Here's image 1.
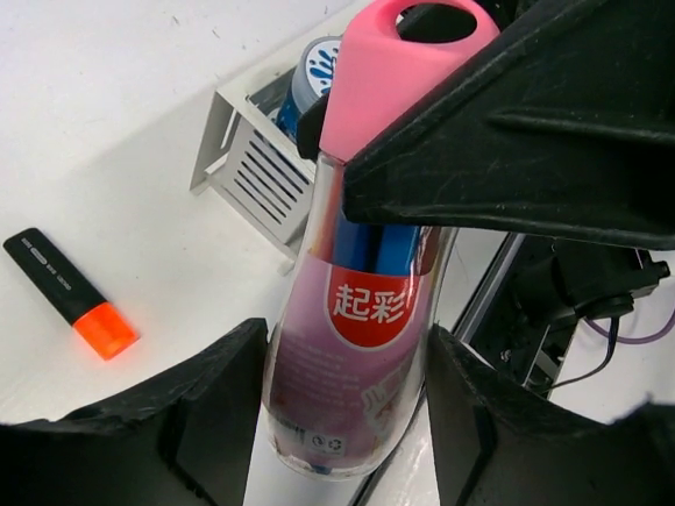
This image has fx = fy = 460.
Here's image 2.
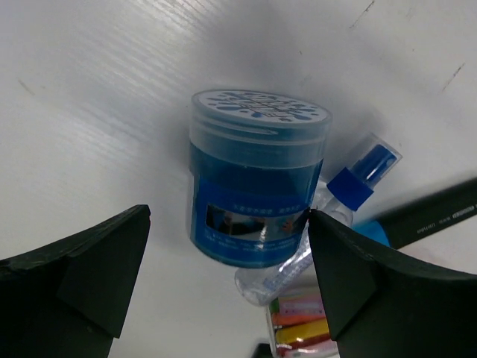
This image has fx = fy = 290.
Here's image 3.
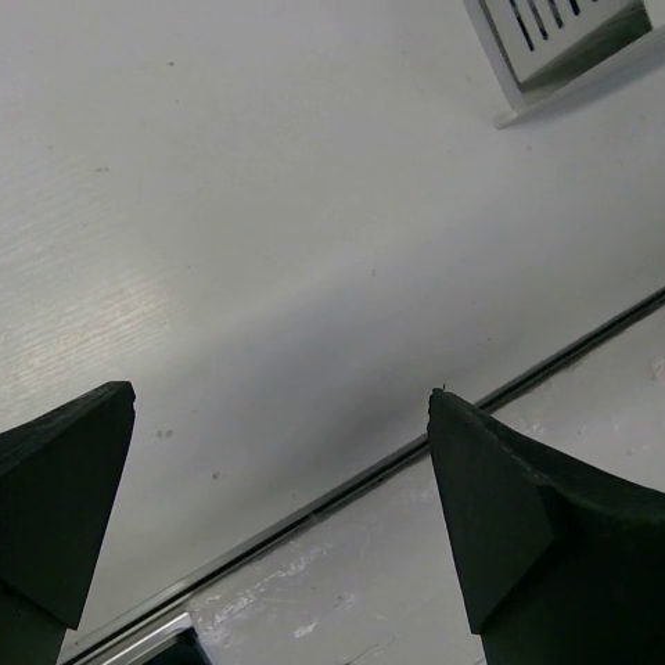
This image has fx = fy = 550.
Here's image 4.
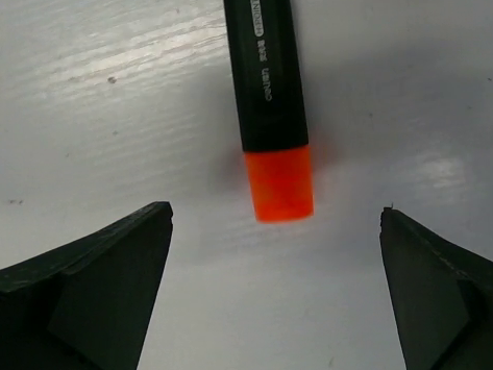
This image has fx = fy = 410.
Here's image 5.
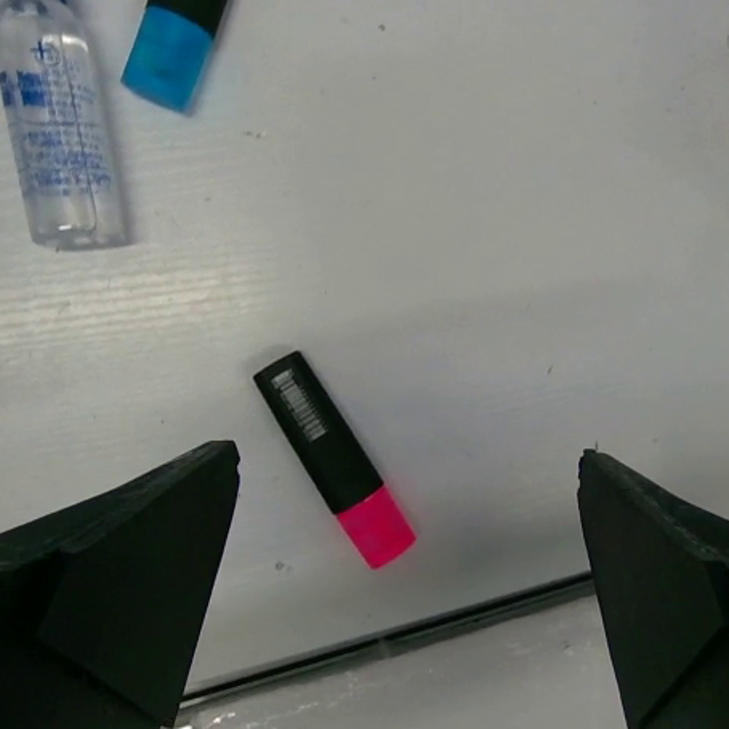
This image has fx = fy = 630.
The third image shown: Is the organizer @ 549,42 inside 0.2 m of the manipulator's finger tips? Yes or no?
no
